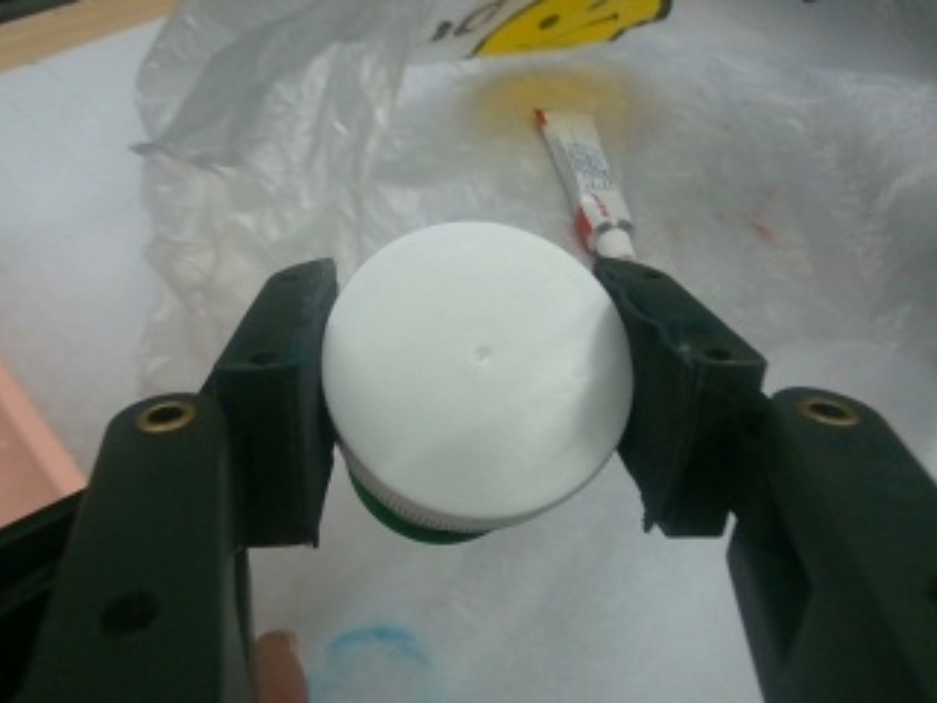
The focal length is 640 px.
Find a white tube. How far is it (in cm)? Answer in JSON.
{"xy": [604, 221], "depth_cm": 28.2}
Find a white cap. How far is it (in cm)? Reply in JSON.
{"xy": [478, 373], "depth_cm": 7.3}
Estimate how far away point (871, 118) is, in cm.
34.8
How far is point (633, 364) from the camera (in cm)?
7.5
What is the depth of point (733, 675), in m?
0.189
